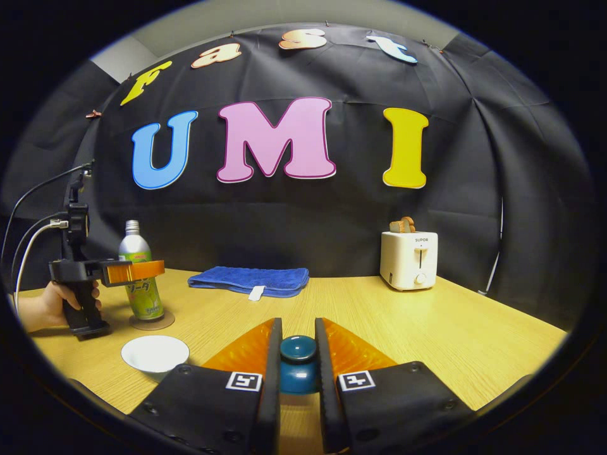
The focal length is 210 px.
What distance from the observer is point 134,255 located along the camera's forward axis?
0.824ft

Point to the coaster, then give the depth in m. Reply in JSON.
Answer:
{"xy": [152, 325], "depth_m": 0.254}

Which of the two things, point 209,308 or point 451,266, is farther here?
point 451,266

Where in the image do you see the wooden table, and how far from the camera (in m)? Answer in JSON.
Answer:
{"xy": [447, 328], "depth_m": 0.239}

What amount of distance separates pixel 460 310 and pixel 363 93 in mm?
764

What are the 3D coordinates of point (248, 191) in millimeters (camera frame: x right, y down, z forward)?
(-177, -132, 631)

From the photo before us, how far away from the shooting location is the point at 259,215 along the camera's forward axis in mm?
647

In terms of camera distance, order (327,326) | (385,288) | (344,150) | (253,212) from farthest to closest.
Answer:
(253,212) > (344,150) > (385,288) > (327,326)

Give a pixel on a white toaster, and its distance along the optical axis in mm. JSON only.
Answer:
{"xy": [408, 259], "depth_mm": 450}

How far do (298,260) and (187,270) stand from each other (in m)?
0.458

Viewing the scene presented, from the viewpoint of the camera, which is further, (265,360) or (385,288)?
(385,288)

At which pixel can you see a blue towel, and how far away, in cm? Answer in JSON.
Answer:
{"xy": [250, 280], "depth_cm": 58.0}

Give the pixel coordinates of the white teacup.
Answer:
(155, 352)

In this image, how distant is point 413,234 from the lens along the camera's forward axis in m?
0.445

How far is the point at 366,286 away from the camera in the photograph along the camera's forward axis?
0.555m

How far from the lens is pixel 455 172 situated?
539 mm

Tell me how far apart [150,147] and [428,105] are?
1082 millimetres

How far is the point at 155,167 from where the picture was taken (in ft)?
1.979

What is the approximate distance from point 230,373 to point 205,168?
70.3 cm

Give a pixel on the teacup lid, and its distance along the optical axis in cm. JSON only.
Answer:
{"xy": [298, 363], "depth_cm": 8.9}

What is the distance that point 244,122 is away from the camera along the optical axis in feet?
1.894

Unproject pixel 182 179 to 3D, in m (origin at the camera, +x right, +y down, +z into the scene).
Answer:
(-0.437, -0.203, 0.621)

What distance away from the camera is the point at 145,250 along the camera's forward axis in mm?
275
